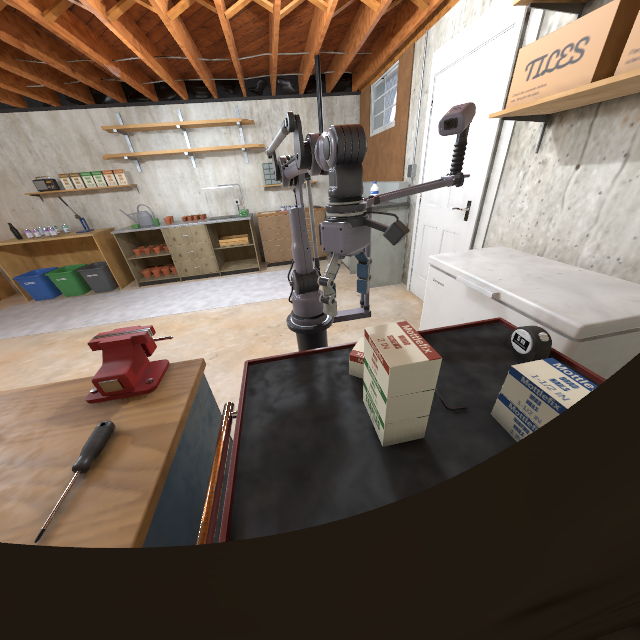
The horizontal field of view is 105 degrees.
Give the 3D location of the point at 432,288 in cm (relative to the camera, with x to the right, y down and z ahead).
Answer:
(73.1, -20.5, 157.1)

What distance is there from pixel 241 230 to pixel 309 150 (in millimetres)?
4373

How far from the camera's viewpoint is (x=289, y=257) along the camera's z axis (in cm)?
429.9

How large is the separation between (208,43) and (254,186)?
1.638 m

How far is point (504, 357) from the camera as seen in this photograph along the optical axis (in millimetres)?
531

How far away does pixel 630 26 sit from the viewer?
0.846 meters

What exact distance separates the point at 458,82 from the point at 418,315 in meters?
1.896

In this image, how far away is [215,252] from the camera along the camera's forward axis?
13.036ft

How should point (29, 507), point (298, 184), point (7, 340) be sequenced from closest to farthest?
point (29, 507)
point (298, 184)
point (7, 340)

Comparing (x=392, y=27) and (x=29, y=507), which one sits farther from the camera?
(x=392, y=27)

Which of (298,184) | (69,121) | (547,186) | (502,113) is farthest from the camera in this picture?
(69,121)

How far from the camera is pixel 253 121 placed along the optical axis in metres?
3.538

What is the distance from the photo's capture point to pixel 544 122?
1341 mm

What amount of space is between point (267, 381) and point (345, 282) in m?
3.067

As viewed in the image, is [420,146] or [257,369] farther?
[420,146]

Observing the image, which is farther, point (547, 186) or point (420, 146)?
point (420, 146)

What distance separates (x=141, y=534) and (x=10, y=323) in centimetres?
465.8

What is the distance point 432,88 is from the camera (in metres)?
2.102

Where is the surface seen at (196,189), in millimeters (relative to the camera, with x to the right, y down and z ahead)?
(-2003, -2116, 3922)

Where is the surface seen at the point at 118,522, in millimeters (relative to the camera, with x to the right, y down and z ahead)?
(-324, 325, 389)

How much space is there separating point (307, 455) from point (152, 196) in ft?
16.074

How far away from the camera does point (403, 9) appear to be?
2.236 m

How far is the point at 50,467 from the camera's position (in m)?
0.478
